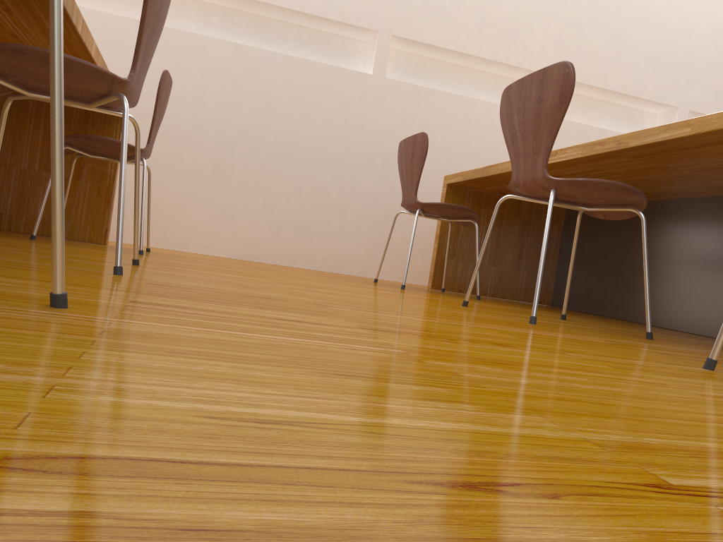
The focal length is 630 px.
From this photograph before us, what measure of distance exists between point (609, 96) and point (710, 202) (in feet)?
6.71

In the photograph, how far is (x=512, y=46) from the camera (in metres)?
3.97

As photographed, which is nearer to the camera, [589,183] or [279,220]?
[589,183]

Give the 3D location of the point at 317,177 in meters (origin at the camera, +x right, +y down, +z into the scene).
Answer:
(-0.26, -0.55, 3.69)

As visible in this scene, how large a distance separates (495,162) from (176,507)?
3.96 metres

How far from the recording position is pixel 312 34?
12.6 ft

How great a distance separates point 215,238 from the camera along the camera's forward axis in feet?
11.7

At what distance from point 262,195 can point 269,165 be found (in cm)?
18

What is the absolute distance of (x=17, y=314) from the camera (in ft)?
1.89

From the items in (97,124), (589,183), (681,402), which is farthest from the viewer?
(97,124)

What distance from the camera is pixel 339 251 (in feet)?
12.3

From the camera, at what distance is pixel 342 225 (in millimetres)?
3748

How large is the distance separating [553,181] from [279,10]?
254 cm

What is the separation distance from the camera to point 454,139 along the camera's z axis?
3904mm

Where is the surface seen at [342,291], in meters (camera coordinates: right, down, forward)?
(-0.05, 0.06, 1.82)

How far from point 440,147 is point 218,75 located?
1387 mm

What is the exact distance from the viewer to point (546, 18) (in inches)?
158

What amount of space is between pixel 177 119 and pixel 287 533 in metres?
3.53

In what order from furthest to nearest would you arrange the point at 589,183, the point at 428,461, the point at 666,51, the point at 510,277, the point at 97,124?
1. the point at 666,51
2. the point at 510,277
3. the point at 97,124
4. the point at 589,183
5. the point at 428,461

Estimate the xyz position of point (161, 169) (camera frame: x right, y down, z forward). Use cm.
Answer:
(-111, -56, 346)

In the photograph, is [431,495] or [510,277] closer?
[431,495]

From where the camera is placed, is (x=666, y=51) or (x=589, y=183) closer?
(x=589, y=183)

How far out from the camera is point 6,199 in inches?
102
